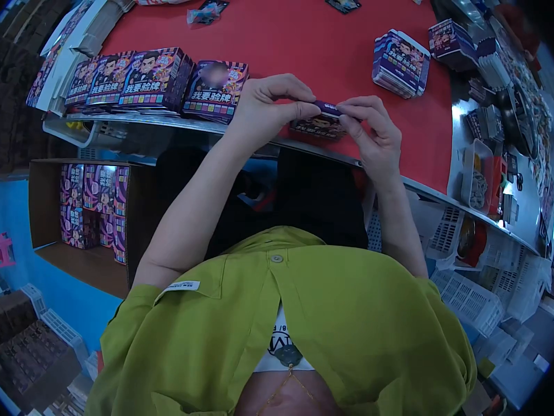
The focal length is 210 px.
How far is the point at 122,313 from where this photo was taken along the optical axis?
17.8 centimetres

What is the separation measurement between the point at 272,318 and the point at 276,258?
6.7 cm

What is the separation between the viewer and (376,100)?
0.723 feet

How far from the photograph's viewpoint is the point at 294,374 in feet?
0.445

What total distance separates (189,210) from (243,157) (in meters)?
0.094

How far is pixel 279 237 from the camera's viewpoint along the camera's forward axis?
319mm

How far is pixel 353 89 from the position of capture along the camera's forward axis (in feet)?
1.086

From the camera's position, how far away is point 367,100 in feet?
0.733

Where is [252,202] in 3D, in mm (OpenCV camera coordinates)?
(-102, -25, 884)

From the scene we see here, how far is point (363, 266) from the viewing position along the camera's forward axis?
0.212 meters

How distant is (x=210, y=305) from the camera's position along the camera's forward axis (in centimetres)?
17.5

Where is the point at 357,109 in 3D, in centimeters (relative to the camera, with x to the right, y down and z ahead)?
(9.6, -11.5, 22.1)

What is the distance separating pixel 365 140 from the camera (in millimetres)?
233

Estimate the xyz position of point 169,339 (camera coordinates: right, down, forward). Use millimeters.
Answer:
(-94, 119, 146)

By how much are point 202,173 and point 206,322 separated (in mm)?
171
